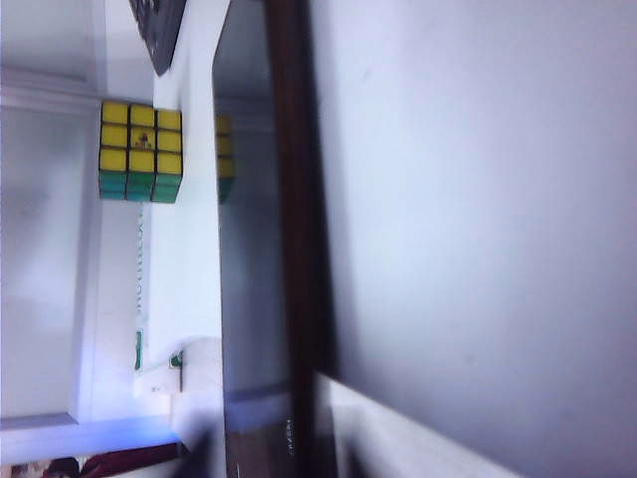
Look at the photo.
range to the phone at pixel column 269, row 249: 11.1 cm
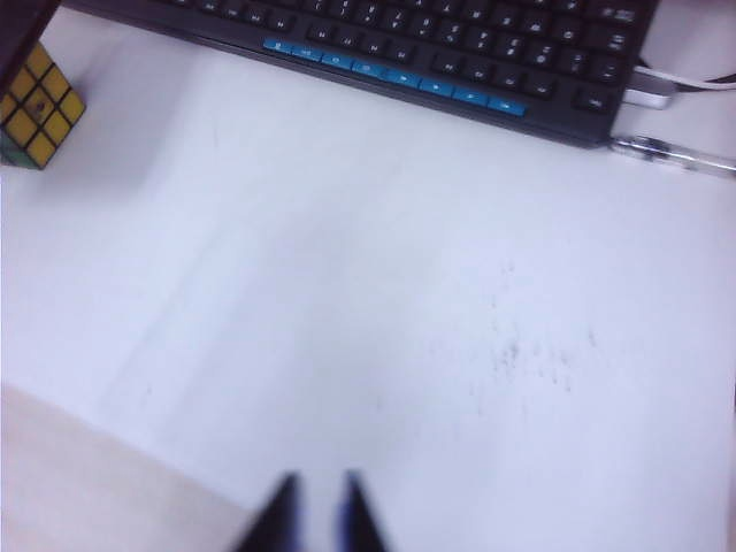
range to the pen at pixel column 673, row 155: 30.4 cm
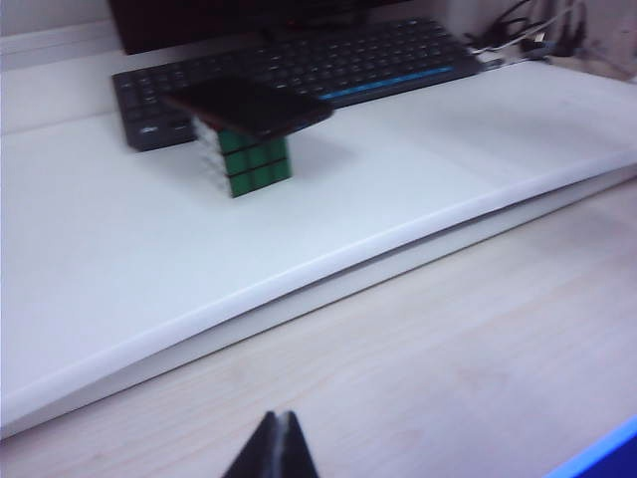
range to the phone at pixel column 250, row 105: 35.1 cm
